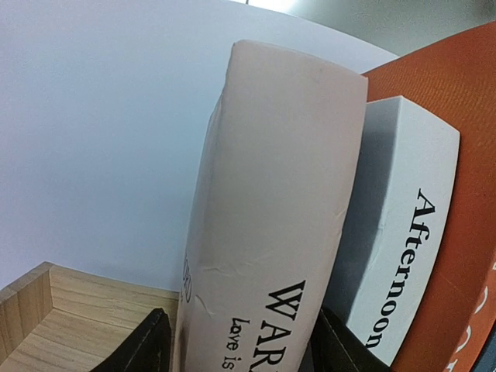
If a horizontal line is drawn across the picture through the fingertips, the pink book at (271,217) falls above it.
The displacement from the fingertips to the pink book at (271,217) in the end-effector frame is 1 cm right, 5 cm up and 0 cm back.
